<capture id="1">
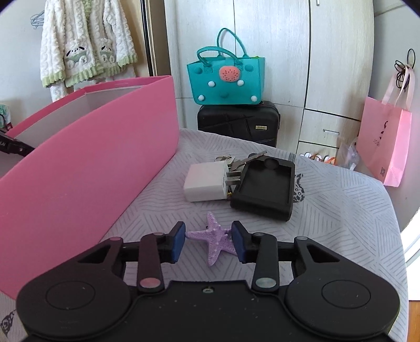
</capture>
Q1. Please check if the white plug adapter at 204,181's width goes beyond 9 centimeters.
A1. No

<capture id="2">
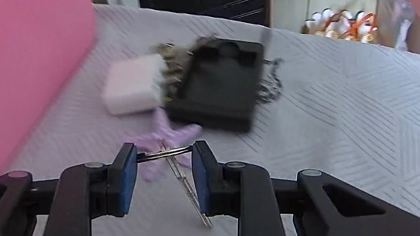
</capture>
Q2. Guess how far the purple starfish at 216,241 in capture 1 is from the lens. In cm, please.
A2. Roughly 16.1 centimeters

